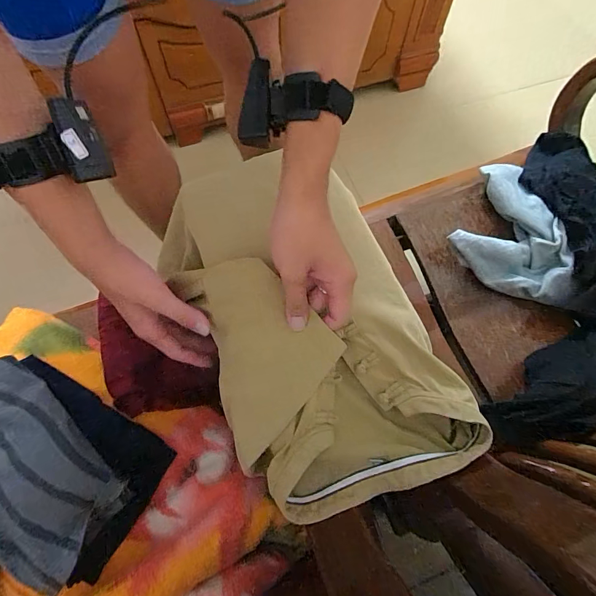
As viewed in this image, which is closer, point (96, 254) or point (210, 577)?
point (96, 254)

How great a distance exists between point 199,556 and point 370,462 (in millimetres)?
221

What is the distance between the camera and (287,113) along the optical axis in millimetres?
319

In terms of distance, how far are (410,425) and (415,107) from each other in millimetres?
1941

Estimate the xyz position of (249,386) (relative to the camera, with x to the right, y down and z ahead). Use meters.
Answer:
(-0.051, 0.094, 0.394)

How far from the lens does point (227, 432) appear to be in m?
0.555

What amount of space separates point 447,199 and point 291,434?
23.33 inches

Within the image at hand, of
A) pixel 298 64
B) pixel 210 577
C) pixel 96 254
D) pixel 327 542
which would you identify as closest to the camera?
pixel 298 64

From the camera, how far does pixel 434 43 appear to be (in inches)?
48.55

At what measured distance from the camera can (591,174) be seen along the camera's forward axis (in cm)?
72.4

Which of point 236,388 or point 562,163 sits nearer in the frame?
point 236,388

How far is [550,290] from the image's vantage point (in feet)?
2.189

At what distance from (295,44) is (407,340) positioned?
29.8 centimetres

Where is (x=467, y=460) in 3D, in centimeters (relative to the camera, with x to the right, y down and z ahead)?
(16.5, 15.8, 36.1)

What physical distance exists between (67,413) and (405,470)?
0.408 m

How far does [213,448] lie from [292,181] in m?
0.404

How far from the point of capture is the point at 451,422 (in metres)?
0.401

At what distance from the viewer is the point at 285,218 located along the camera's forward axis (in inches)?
13.30

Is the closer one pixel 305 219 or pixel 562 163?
pixel 305 219

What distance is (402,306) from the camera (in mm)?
417

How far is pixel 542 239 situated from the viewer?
67.7 centimetres

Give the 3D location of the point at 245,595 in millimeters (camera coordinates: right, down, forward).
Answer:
(-61, 346, 432)

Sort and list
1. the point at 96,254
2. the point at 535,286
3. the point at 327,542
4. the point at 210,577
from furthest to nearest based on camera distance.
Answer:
the point at 535,286
the point at 327,542
the point at 210,577
the point at 96,254
